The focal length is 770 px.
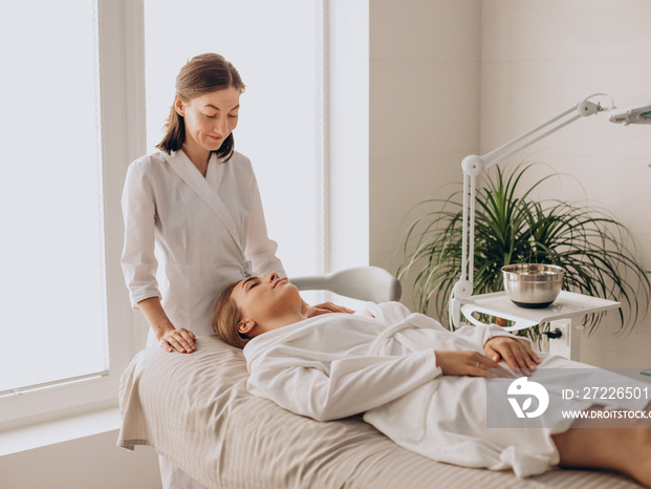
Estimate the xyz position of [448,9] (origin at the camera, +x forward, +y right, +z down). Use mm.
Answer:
(3498, 560, -1070)

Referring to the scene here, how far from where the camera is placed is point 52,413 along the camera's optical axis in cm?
286

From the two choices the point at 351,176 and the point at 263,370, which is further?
the point at 351,176

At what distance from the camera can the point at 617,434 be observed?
1.47 metres

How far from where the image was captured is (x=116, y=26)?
2831mm

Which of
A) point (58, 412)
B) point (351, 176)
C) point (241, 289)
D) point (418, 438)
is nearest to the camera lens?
point (418, 438)

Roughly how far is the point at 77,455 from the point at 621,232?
2265mm

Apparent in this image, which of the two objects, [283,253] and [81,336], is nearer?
[81,336]

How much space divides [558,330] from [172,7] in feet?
6.23

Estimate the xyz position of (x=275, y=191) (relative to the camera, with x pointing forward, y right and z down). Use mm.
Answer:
(3413, -225, -236)

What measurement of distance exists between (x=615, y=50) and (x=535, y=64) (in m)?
0.39

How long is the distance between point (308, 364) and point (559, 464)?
2.06 ft

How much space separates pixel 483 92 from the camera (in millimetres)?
3647

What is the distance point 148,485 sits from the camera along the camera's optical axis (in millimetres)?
2914

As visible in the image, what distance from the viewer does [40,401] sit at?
282 cm

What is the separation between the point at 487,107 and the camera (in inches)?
143

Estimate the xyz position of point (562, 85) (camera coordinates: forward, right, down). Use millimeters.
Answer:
(3276, 1012, -679)

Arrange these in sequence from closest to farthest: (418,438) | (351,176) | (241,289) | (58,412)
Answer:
(418,438) < (241,289) < (58,412) < (351,176)

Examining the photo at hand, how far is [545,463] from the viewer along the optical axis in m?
1.43

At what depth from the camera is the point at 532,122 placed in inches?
134

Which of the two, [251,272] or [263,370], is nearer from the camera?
[263,370]

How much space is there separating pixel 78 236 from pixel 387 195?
4.36 ft

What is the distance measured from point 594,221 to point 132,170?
1.94 m
